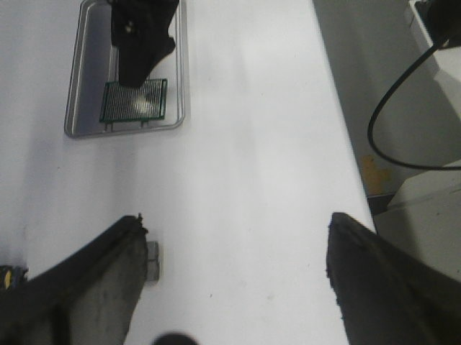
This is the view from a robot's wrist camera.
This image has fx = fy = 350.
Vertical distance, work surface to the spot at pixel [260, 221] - 0 centimeters
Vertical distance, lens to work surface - 36 centimeters
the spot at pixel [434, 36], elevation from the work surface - 2 centimeters
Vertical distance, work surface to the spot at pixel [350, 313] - 25 centimeters
